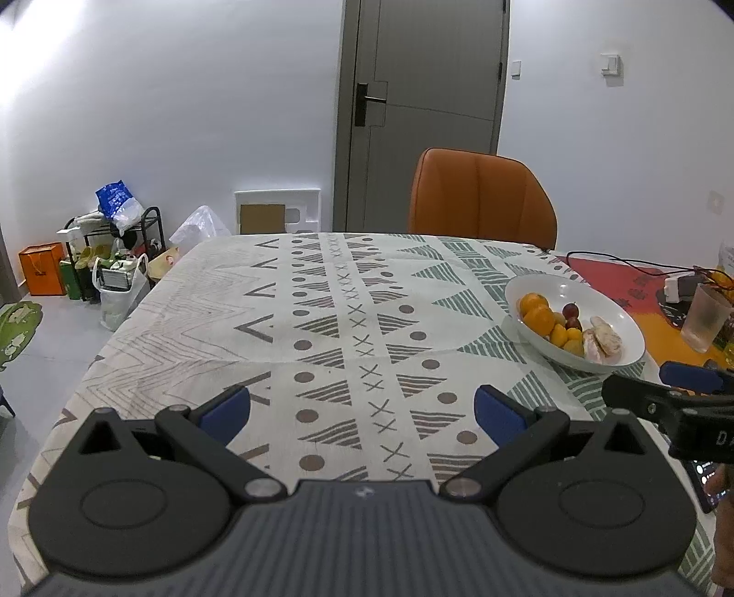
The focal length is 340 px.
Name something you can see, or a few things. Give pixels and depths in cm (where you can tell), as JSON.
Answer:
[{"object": "small rack", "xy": [115, 244], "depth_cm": 152.8}, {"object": "patterned cloth", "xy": [321, 322], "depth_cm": 37.7}, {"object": "frosted cup", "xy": [705, 317]}, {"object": "orange chair", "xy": [482, 198], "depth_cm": 90.2}, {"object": "grey door", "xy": [422, 110], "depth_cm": 155.8}]

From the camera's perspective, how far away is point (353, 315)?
39.0 cm

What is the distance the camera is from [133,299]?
1.427 meters

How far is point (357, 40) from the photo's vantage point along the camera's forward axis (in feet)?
4.346

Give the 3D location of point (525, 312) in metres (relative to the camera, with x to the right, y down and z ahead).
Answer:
(0.201, 0.008, 0.393)

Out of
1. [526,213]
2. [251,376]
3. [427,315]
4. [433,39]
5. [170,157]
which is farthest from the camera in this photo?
[170,157]

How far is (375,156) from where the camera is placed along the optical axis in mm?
1666

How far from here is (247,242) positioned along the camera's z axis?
22.87 inches

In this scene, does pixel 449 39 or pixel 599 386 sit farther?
pixel 449 39

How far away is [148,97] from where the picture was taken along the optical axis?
1297 mm

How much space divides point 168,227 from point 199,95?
2.499ft

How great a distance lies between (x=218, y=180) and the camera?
1.618 meters

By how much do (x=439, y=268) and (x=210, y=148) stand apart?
61.62 inches

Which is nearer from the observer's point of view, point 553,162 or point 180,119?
point 553,162

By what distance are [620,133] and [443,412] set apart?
46.69 inches

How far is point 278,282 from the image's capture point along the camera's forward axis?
1.491ft

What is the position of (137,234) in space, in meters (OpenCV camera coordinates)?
(-1.264, -0.399, 1.572)

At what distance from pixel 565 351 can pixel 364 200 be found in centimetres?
161.4
